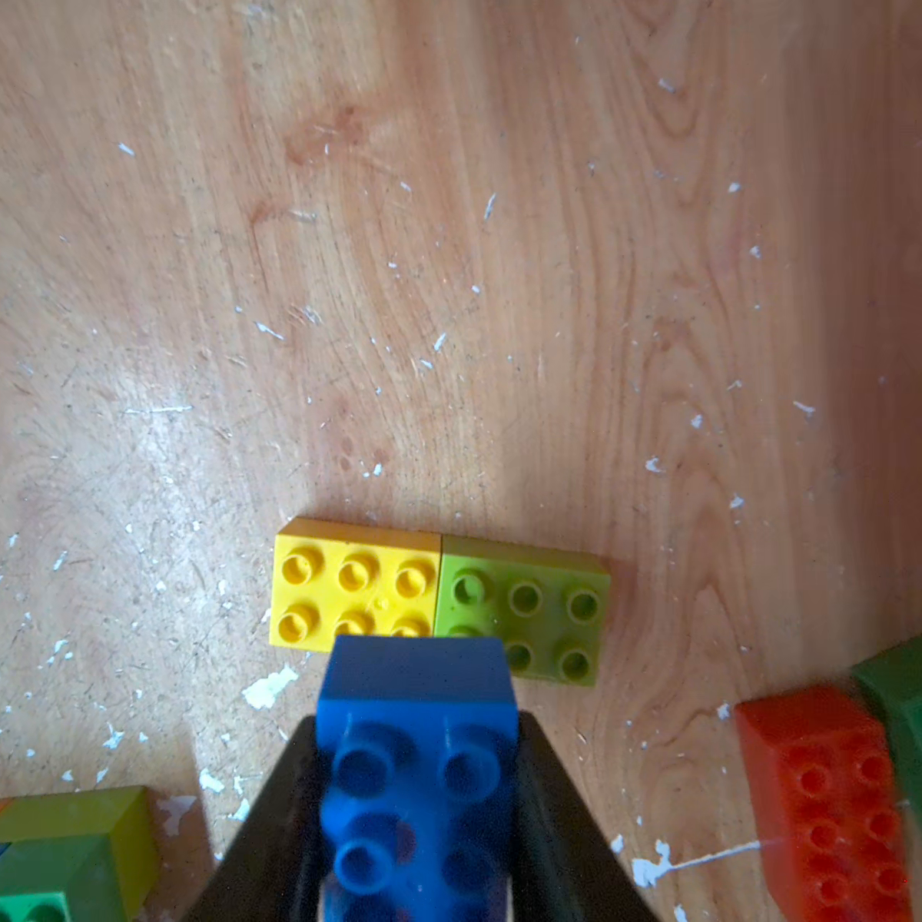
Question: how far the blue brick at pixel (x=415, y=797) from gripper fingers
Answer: About 21 millimeters.

